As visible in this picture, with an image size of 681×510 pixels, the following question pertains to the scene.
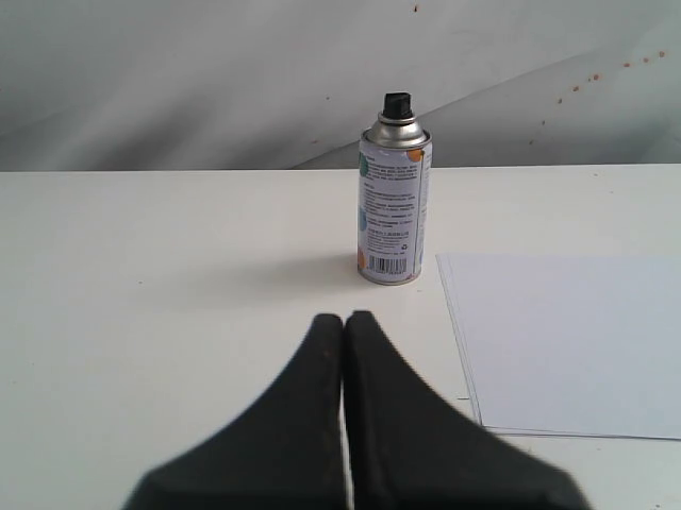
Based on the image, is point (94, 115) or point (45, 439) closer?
point (45, 439)

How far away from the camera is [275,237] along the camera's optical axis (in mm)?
547

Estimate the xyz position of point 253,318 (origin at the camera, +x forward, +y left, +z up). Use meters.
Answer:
(0.431, 0.070, -0.071)

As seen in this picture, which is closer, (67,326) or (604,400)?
(604,400)

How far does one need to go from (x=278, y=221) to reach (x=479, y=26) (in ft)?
1.272

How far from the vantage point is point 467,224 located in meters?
0.562

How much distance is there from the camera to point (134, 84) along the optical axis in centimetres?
73.3

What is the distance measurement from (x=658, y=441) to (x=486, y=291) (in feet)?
0.553

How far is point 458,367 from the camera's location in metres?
0.378

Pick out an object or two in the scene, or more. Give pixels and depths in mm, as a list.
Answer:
- paper (569, 340): 401 mm
- nozzle (396, 104): 417 mm
- spray can (394, 201): 437 mm

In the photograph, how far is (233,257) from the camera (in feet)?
1.684

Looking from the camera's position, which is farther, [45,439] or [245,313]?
[245,313]

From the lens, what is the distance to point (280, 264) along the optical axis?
502 millimetres

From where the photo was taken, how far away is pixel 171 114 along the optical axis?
75.6 cm

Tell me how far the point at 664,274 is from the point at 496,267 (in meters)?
0.145

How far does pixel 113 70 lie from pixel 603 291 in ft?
2.157

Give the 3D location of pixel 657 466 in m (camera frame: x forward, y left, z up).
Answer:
(0.306, -0.185, -0.137)

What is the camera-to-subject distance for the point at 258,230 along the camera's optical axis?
1.840 ft
